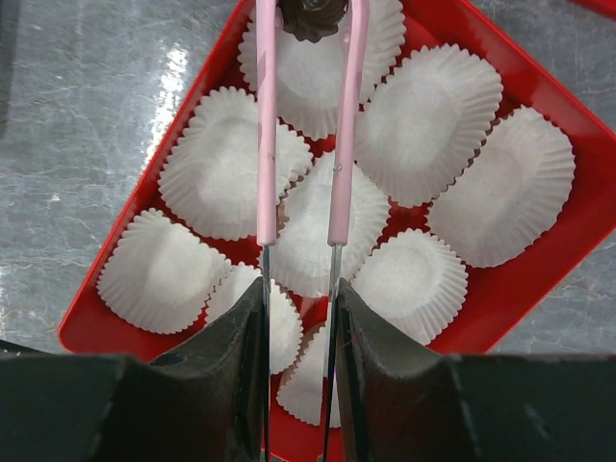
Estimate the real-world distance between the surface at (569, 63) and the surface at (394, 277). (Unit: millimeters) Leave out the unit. 161
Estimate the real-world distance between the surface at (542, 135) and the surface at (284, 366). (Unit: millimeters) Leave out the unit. 212
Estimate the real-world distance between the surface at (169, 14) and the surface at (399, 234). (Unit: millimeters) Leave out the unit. 176
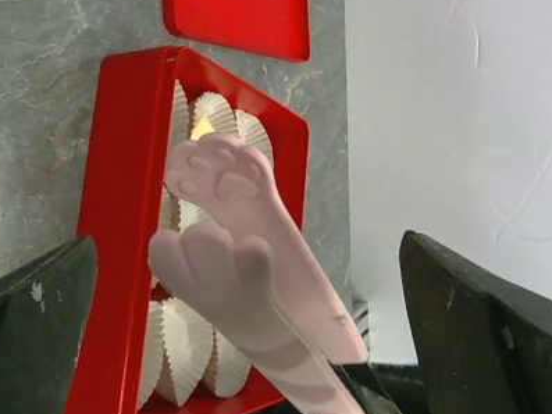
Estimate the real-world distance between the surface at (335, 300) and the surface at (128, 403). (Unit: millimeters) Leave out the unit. 198
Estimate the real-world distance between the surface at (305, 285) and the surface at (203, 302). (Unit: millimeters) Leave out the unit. 37
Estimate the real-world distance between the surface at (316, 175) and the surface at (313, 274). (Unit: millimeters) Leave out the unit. 521
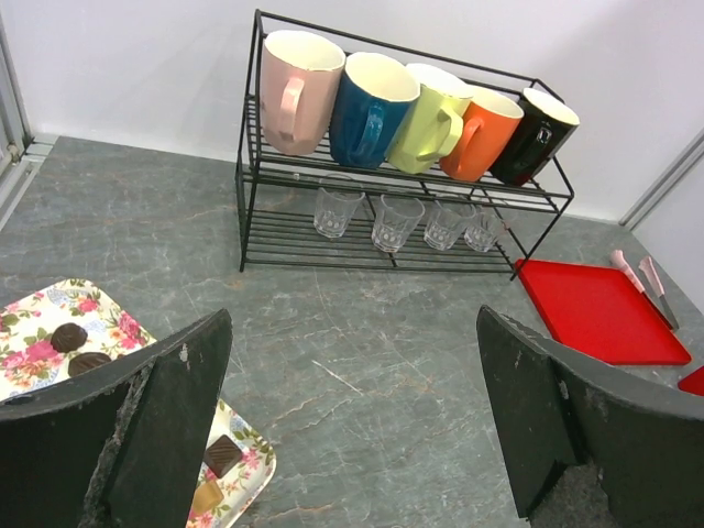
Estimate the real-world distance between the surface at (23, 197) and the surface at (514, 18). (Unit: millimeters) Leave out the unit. 710
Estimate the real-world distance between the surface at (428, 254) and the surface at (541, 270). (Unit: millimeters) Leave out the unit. 216
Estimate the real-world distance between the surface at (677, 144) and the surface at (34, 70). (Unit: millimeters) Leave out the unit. 1125
